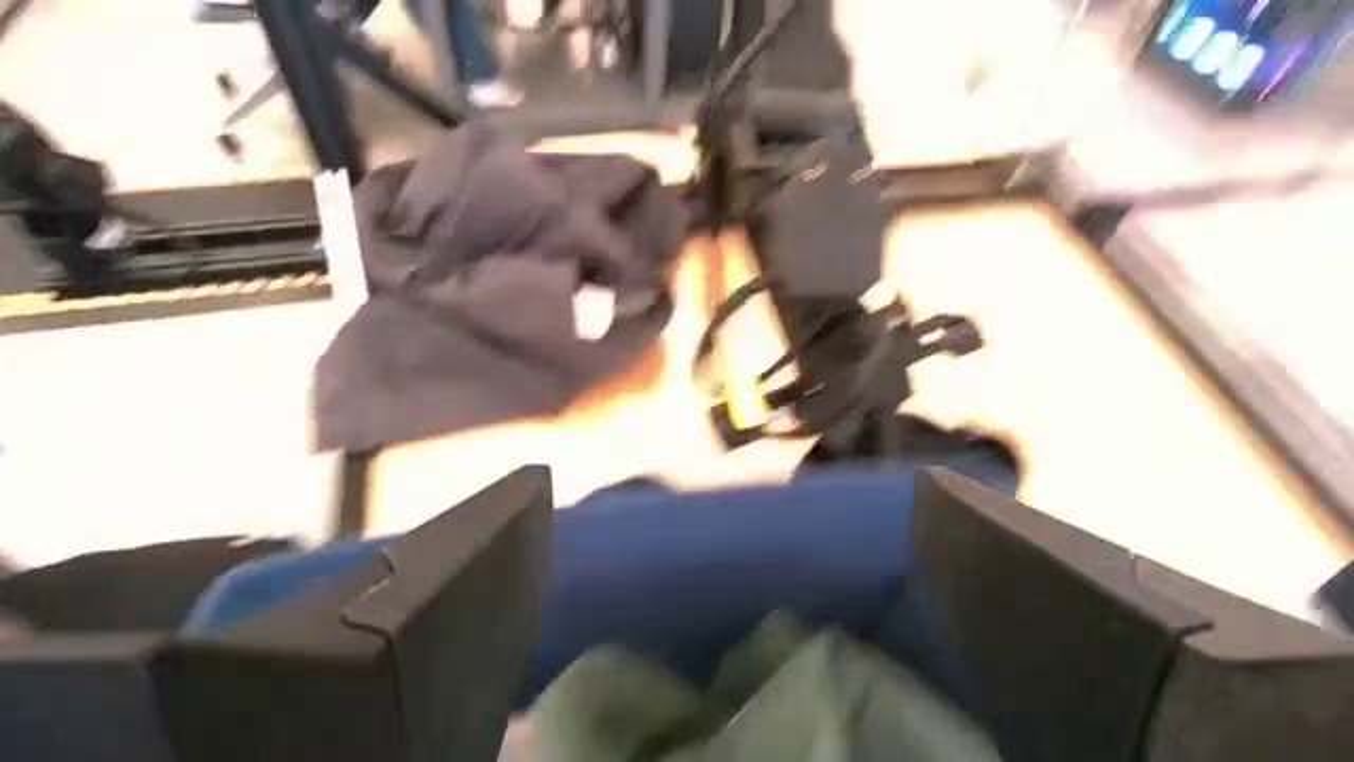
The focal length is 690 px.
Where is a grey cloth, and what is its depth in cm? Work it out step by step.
Position in the image: (496, 223)
Edges: (368, 279), (653, 341)
Apparent span = sqrt((653 - 368)^2 + (341 - 279)^2) = 292 px
Actual span ≈ 22.8 cm
Distance from the camera = focal length * actual span / apparent span = 690 * 22.8 / 292 = 53.9 cm
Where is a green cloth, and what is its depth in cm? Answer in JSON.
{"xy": [811, 699], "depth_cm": 22.8}
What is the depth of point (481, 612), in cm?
7.6
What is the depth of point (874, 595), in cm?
29.1
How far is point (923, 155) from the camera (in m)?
0.806
